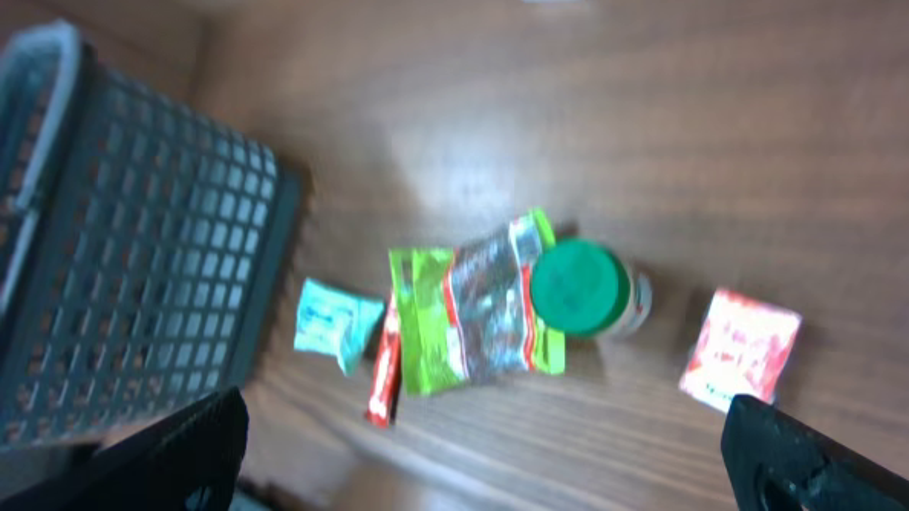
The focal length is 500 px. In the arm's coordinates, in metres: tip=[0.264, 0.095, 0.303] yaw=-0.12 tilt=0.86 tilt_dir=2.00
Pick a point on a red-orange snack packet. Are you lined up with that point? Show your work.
Red-orange snack packet: pixel (750, 329)
Where the gripper would land if it went straight down: (707, 387)
Gap right in the picture ≈ 0.030 m
Gap up in the picture ≈ 0.037 m
Picture right, in the arm's axes = (cos(yaw), sin(yaw)) = (cos(-0.12), sin(-0.12)) = (0.993, -0.120)
Picture up, in the arm's axes = (-sin(yaw), cos(yaw)) = (0.120, 0.993)
Move = gap right × picture right + gap up × picture up = 0.030 × (0.993, -0.120) + 0.037 × (0.120, 0.993) = (0.034, 0.033) m
Goal = tip + move = (0.264, 0.095) + (0.034, 0.033) = (0.298, 0.128) m
Length of the move = √(0.034² + 0.033²) = 0.047 m
Lined up (within 0.02 m)? 0.047 ≥ 0.02, so no
